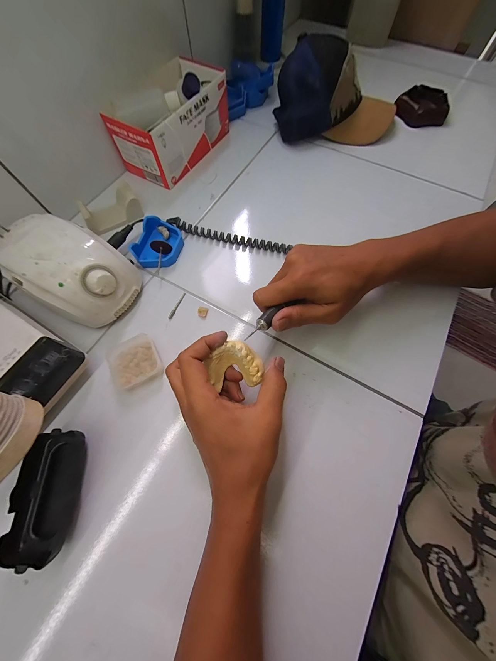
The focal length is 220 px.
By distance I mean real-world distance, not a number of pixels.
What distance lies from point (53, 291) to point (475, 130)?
4.265 ft

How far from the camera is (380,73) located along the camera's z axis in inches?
24.64

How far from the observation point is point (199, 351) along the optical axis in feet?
0.709

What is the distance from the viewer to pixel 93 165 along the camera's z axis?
1.394 ft

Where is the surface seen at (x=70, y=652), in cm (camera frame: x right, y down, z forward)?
(-19.1, 34.8, 24.2)

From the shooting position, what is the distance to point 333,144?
44.2 centimetres

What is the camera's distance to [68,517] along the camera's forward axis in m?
0.225

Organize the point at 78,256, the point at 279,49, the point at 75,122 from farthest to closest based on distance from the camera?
the point at 279,49
the point at 75,122
the point at 78,256

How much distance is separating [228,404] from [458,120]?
43.64 inches

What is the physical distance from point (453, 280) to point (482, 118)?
2.960ft

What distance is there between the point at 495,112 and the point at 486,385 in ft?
3.622

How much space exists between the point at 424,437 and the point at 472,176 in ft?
4.185

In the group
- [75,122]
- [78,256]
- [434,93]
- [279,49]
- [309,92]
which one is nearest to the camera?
[78,256]

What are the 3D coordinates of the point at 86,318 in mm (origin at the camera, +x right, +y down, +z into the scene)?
(-201, -15, 280)

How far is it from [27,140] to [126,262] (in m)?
0.425

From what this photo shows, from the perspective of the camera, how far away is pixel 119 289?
0.287 meters

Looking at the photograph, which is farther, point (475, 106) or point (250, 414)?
point (475, 106)

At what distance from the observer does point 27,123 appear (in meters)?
0.460

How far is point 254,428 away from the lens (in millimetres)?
187

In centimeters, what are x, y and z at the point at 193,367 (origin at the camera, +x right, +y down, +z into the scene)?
(-5.0, 3.4, 20.6)

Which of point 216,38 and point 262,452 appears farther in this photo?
point 216,38

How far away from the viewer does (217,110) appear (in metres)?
0.403

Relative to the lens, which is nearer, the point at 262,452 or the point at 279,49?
the point at 262,452
